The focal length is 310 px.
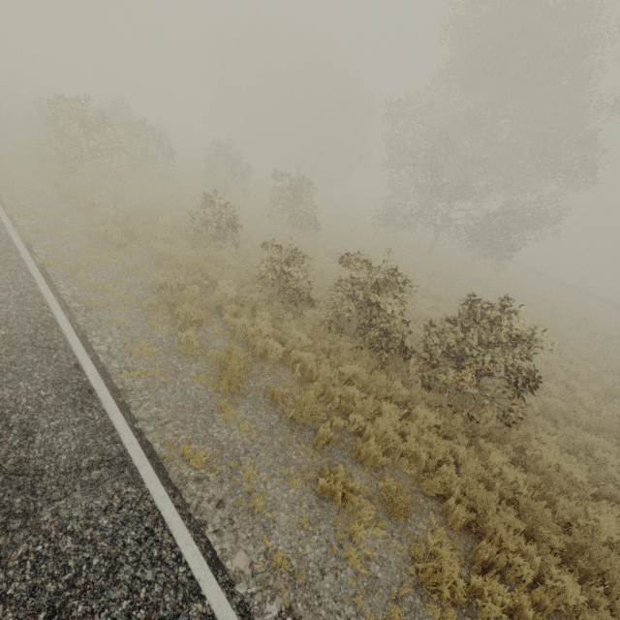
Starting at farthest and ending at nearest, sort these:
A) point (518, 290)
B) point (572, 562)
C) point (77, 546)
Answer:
point (518, 290), point (572, 562), point (77, 546)

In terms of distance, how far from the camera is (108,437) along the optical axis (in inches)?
179

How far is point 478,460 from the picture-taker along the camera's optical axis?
6.68 meters

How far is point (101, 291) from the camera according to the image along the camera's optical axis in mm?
7910

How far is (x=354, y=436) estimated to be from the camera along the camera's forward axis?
20.7ft

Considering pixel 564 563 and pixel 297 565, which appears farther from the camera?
pixel 564 563

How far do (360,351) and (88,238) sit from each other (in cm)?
951

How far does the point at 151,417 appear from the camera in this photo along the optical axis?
5.22 meters

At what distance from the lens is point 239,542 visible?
4031 millimetres

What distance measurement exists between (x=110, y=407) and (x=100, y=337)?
209 cm

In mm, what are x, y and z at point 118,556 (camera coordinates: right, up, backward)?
(-2107, -2715, -3414)

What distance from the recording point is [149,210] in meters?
13.2

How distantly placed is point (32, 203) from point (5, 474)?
440 inches

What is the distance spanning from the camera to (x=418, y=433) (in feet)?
22.0

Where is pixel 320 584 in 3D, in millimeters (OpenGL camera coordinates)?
(129, -3478, -3926)

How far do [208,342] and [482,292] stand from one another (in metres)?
18.4

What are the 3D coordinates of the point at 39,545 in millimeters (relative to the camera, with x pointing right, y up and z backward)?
(-2857, -2489, -3271)

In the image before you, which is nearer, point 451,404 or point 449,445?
point 449,445

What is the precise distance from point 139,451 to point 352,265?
653cm

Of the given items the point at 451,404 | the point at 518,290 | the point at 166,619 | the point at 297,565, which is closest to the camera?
the point at 166,619
